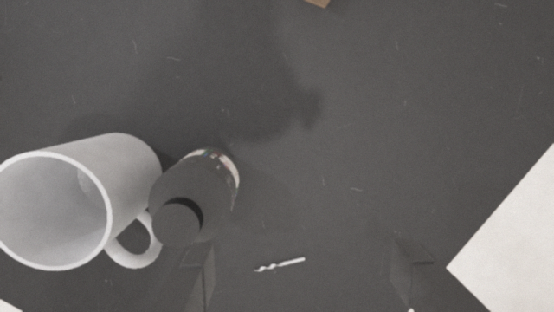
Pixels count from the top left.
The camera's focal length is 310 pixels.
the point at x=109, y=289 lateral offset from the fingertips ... left: 18.9 cm
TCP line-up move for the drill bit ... left: 0.2 cm / down: 11.4 cm
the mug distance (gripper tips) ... 26.3 cm
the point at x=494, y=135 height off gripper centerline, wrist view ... up: 2.3 cm
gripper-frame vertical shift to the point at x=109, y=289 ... down: 14.1 cm
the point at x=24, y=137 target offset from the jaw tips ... left: 25.4 cm / up: 2.4 cm / forward: 19.7 cm
